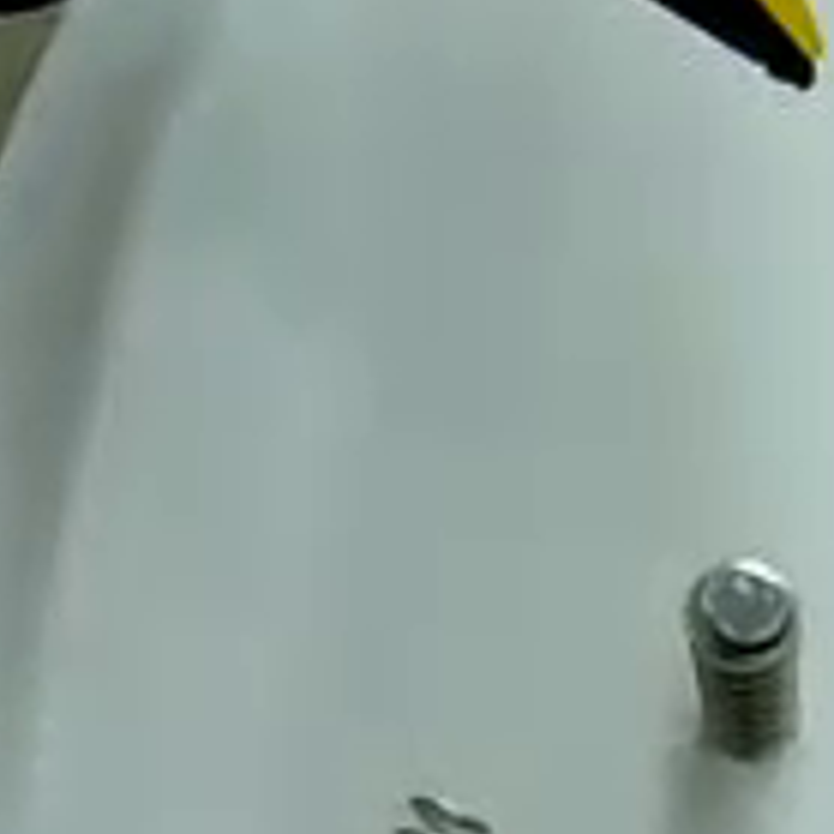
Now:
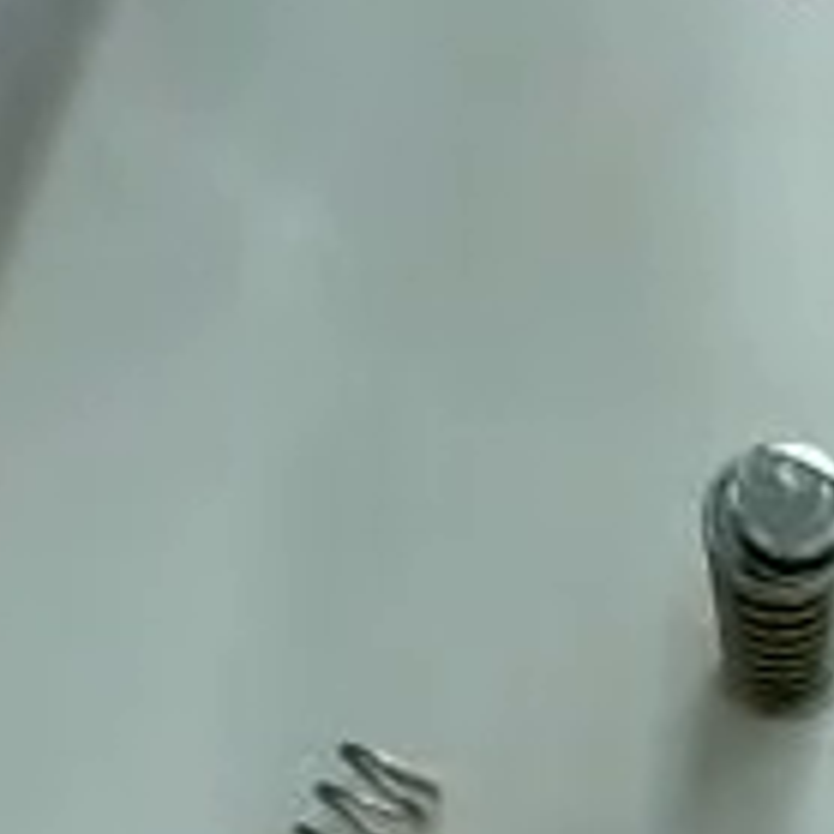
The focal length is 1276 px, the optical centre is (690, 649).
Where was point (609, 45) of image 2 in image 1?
[596, 192]
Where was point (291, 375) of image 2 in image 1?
[347, 491]
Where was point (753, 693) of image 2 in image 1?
[732, 743]
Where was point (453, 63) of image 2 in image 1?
[464, 212]
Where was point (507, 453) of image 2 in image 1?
[532, 551]
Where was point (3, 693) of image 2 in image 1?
[117, 765]
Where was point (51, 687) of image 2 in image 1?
[159, 759]
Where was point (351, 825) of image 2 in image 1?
out of view
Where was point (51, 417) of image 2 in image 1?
[141, 530]
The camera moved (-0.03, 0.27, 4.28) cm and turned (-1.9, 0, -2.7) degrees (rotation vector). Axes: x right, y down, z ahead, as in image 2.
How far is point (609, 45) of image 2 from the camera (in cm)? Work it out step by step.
In image 1: (596, 192)
Lens distortion: too large to triangulate
Estimated depth: about 20.8 cm
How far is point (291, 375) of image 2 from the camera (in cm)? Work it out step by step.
In image 1: (347, 491)
Lens distortion: too large to triangulate
Estimated depth: about 19.3 cm
